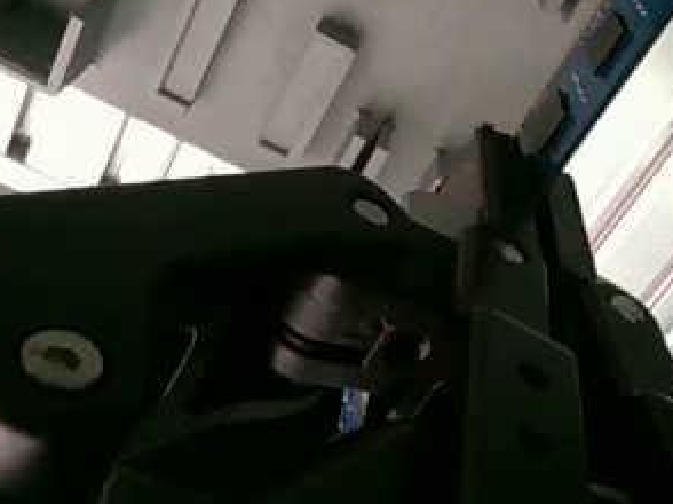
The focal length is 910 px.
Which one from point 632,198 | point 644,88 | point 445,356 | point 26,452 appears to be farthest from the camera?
point 632,198

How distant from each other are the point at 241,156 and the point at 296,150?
2.8 centimetres

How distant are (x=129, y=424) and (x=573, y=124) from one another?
0.345 feet

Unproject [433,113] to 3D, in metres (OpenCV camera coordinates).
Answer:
(0.040, -0.056, 0.366)

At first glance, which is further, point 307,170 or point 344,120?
point 344,120

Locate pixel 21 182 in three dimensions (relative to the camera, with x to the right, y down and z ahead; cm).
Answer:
(-13.6, -3.0, 41.5)

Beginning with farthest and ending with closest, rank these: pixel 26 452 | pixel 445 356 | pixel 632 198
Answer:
pixel 632 198
pixel 445 356
pixel 26 452

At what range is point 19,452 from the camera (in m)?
0.072

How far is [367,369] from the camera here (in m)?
0.114

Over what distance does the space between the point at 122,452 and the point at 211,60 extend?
0.296 metres

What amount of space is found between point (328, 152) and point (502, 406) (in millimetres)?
297

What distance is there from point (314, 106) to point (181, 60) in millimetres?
53

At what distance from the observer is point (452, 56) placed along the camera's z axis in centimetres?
35.3

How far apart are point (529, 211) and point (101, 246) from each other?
0.236ft

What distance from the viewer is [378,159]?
35.4 centimetres

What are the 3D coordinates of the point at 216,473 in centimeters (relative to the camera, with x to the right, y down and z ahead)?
(-1.2, 2.3, 9.5)

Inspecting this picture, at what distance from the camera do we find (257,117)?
37.5 cm

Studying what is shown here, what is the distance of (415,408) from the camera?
0.102 m

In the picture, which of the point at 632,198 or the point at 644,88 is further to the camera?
the point at 632,198

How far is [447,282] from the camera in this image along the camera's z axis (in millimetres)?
121

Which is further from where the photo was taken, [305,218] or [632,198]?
[632,198]

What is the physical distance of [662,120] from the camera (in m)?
0.360

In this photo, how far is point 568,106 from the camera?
15.9 cm
